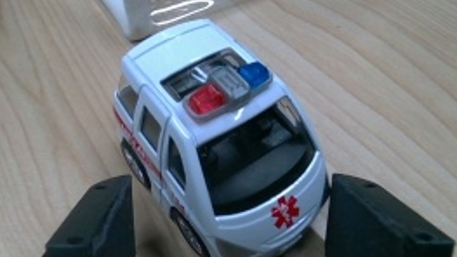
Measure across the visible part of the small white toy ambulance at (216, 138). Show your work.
True size ≈ 5.7 cm
Opposite edges: (141, 43), (296, 240)
Size in the image = sqrt((296 - 141)^2 + (240 - 43)^2) = 251 px
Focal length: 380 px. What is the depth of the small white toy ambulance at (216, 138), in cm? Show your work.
Distance = focal length * true size / size in the image = 380 * 5.7 / 251 = 8.6 cm
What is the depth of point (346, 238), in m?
0.081
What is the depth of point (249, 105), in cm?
8.0
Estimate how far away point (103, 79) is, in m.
0.143
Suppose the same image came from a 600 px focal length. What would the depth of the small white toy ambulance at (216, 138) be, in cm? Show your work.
Distance = focal length * true size / size in the image = 600 * 5.7 / 251 = 13.6 cm
